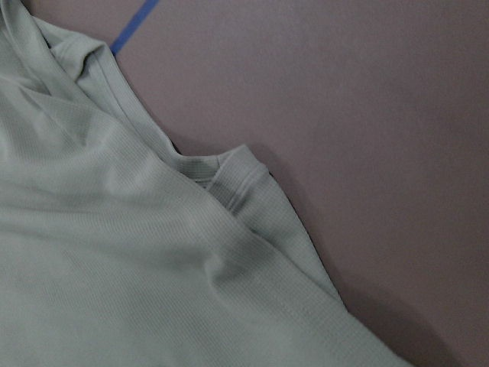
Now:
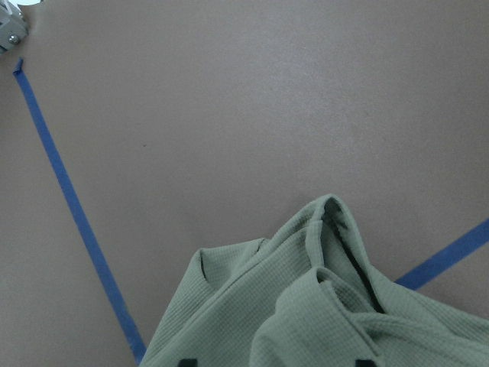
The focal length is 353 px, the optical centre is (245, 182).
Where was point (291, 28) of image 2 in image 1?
out of view
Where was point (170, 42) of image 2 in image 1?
out of view
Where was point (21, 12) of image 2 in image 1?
out of view
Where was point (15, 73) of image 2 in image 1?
out of view
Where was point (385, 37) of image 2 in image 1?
out of view
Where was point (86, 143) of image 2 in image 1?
out of view
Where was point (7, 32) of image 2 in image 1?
out of view
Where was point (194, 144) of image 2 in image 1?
out of view
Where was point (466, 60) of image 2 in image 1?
out of view
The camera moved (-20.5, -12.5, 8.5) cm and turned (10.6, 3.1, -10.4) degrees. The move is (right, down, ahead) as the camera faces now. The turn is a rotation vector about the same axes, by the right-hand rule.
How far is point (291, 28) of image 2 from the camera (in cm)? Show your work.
Same point in image 1: out of view, so can't triangulate
Estimated depth ≈ 27.4 cm
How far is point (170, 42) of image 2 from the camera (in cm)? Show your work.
Same point in image 1: out of view, so can't triangulate
Estimated depth ≈ 30.7 cm
